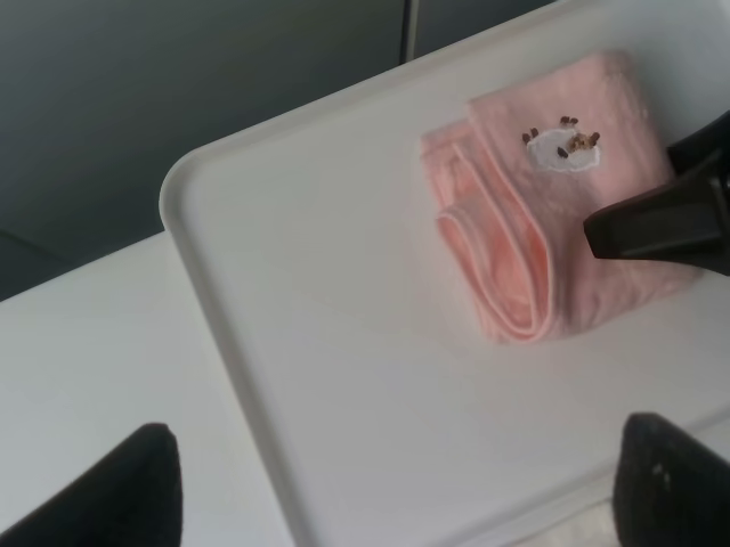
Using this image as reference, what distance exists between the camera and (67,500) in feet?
0.274

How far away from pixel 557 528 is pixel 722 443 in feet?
0.348

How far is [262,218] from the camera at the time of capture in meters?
0.429

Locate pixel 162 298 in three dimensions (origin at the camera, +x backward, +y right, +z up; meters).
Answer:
(-0.422, -0.122, -0.016)

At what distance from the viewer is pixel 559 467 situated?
398mm

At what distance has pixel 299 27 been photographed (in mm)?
484

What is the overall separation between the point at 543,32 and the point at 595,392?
0.229 m

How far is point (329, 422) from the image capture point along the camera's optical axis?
1.328 feet

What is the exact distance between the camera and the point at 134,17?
0.421 metres

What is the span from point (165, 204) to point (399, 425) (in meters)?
0.194

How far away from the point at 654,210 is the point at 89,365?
320 mm

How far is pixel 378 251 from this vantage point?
42.4 cm

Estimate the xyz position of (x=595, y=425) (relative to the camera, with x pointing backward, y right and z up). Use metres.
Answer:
(-0.402, 0.133, -0.089)

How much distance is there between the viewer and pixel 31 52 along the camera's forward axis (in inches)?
16.25

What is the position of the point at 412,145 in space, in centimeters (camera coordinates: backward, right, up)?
(-43.7, 3.0, 7.9)

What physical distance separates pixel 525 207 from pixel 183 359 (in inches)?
8.52

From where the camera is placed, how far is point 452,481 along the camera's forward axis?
397 millimetres

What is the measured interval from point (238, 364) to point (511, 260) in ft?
0.555

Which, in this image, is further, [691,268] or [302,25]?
[302,25]
